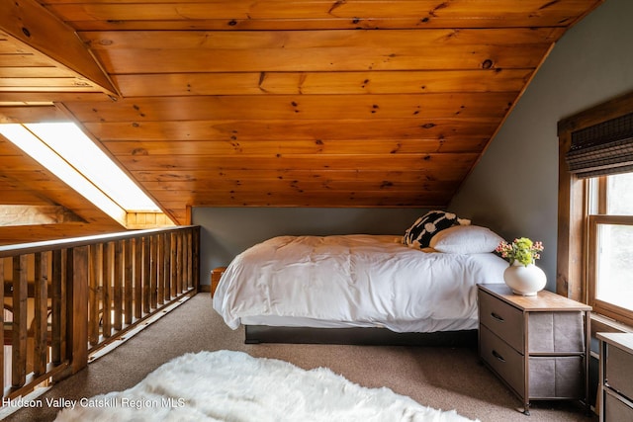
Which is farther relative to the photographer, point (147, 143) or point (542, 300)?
point (147, 143)

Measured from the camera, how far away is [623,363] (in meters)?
1.21

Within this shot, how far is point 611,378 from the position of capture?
1.26m

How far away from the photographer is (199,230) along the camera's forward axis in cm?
411

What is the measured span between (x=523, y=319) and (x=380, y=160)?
1.94 metres

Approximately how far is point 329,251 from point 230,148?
1.38m

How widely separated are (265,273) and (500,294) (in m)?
1.43

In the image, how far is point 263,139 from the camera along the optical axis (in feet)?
9.90

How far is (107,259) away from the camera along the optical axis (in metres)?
2.33

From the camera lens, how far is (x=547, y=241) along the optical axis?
2189 millimetres

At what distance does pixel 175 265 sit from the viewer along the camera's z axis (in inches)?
138

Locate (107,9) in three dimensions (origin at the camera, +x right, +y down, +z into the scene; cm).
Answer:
(-123, -119, 199)

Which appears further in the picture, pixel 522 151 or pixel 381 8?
pixel 522 151

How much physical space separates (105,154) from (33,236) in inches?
86.0

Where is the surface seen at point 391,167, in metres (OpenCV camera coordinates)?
(0.74, -0.43, 3.34)

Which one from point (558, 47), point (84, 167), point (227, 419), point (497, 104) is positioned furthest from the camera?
point (84, 167)

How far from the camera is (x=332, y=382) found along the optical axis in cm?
182

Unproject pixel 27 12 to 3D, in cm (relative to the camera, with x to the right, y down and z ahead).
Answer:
(-158, -109, 185)

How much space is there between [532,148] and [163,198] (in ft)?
12.0

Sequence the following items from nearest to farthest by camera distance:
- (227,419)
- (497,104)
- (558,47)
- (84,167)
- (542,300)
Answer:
(227,419)
(542,300)
(558,47)
(497,104)
(84,167)

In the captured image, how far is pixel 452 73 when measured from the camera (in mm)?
2414

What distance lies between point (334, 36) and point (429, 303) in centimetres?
183

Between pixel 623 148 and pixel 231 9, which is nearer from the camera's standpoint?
pixel 623 148
